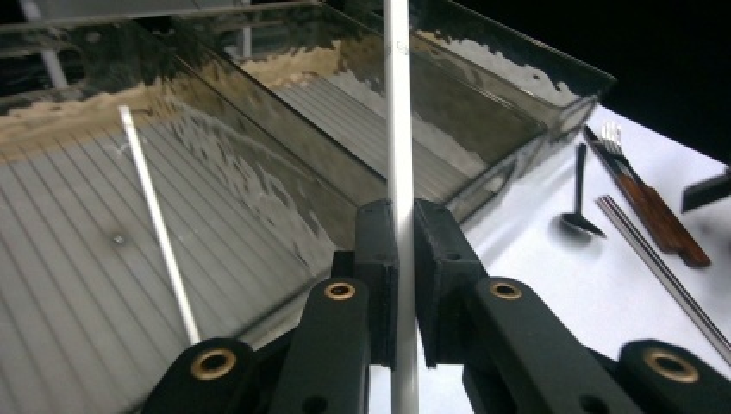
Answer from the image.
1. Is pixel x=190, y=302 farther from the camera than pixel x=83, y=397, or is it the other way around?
pixel x=190, y=302
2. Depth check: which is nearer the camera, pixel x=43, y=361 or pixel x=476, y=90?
pixel x=43, y=361
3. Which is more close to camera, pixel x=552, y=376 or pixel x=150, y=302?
pixel x=552, y=376
